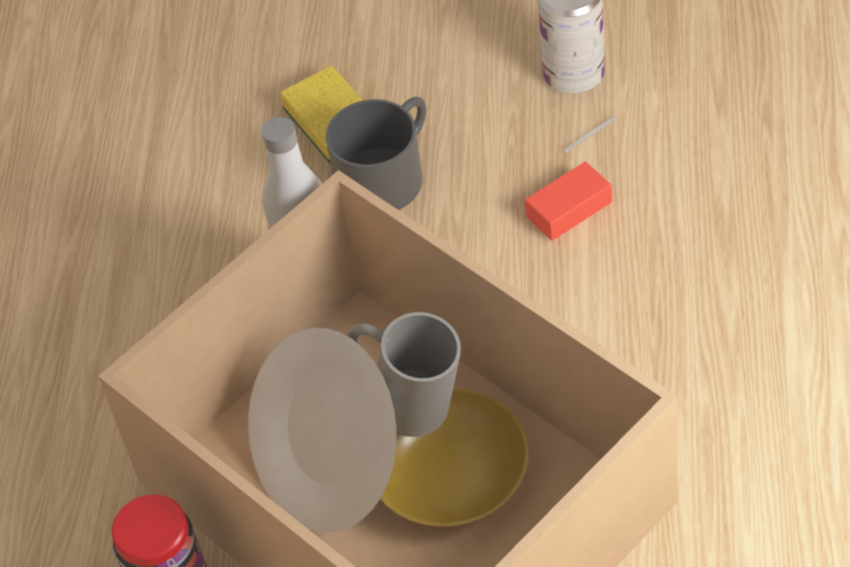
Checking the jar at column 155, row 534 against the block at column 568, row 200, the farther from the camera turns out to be the block.
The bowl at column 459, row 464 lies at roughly 186 cm from the camera.
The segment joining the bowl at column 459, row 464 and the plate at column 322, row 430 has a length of 13 cm.
